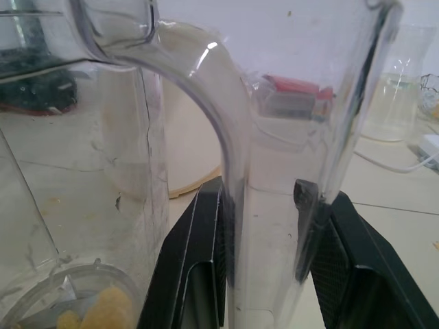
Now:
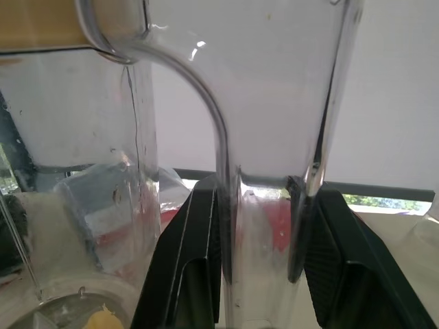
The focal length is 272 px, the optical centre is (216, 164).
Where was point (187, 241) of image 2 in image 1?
on the gripper
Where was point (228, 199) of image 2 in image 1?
moved
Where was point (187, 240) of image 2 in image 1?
on the gripper
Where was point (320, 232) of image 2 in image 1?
on the gripper
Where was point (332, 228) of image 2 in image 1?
on the gripper
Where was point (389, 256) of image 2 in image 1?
on the gripper
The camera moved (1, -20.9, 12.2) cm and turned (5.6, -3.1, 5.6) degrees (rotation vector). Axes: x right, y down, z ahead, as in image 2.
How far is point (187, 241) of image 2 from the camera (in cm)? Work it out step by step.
In image 1: it moves with the camera, so can't triangulate
Depth by eye: about 6.2 cm
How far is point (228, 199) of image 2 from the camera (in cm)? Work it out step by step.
In image 1: it moved, so can't triangulate
Depth by eye: about 7.3 cm
